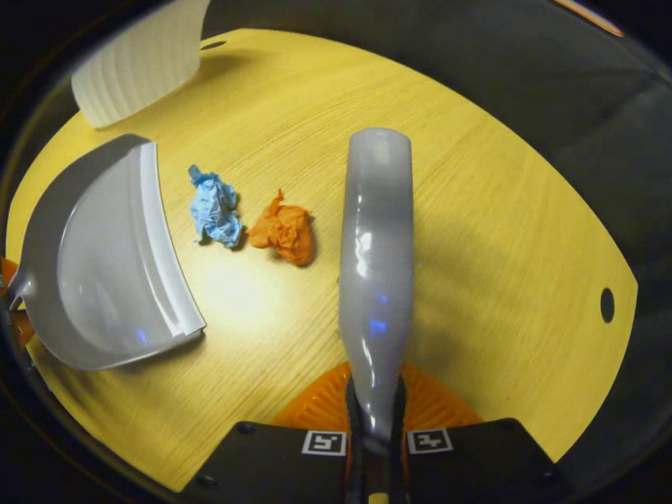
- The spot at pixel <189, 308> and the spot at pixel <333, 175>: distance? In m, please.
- Around 0.144 metres.
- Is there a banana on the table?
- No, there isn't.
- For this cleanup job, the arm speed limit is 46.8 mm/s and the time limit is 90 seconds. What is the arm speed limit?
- 46.8 mm/s
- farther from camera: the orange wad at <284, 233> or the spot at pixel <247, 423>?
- The orange wad at <284, 233>.
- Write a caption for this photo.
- A gripper holds a smooth grey object above a wooden table with a dustpan and two crumpled wads.
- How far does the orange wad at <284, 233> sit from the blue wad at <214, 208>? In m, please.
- Around 0.053 metres.
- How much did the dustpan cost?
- I can't tell the dustpan's price from a photo.
